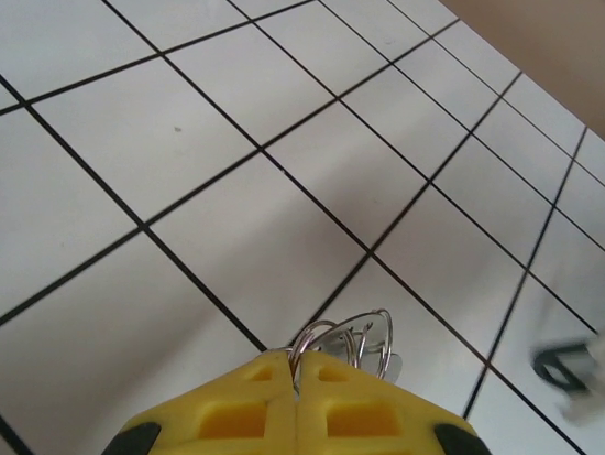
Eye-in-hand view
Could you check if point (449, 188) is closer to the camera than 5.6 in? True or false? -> false
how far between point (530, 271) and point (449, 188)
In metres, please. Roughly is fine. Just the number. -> 0.09
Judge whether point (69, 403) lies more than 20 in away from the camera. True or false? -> false
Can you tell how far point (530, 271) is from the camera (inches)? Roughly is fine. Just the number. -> 13
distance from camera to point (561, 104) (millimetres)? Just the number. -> 574
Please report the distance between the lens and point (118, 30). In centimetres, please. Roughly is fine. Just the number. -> 29
